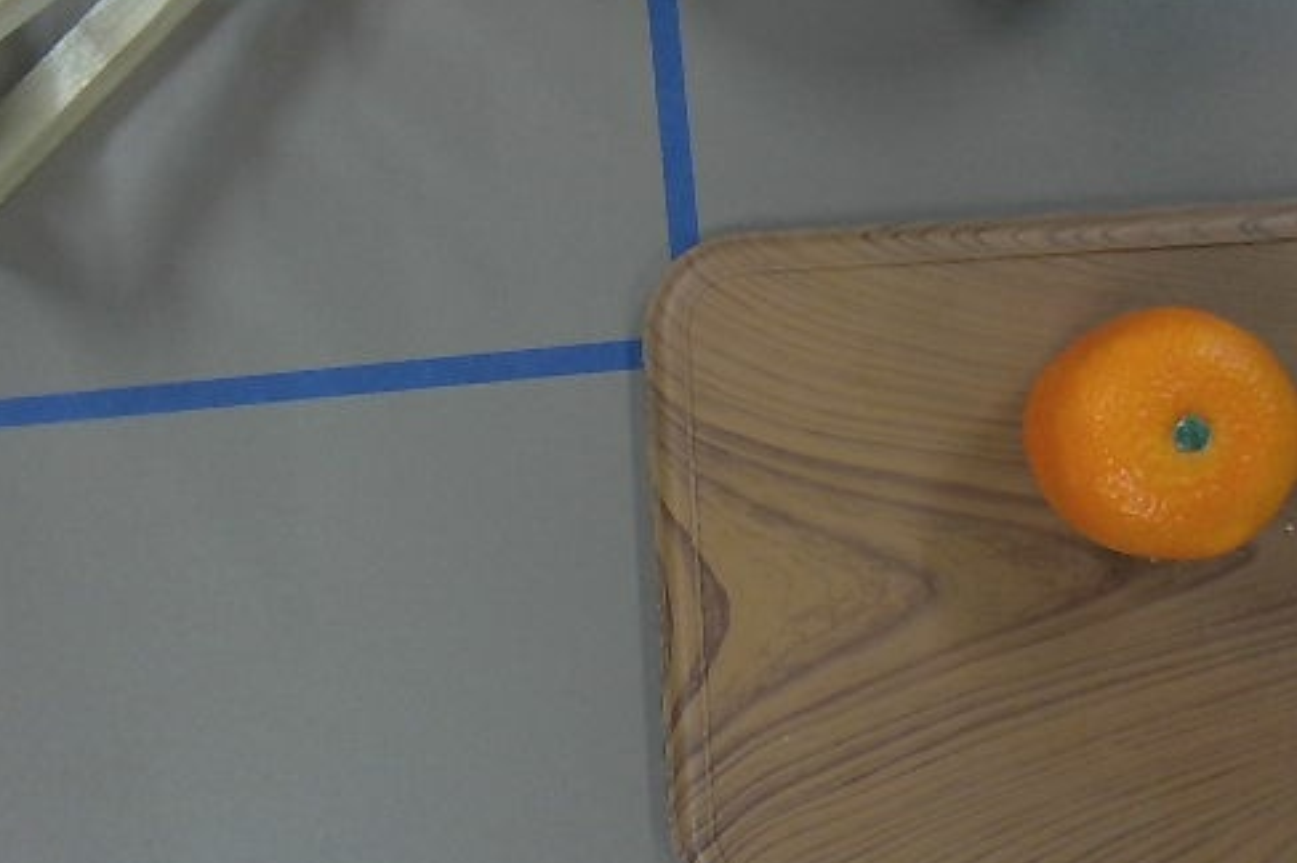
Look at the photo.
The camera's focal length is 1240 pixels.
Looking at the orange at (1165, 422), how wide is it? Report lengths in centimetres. 6.9 centimetres
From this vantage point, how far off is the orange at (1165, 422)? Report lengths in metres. 0.334 metres.
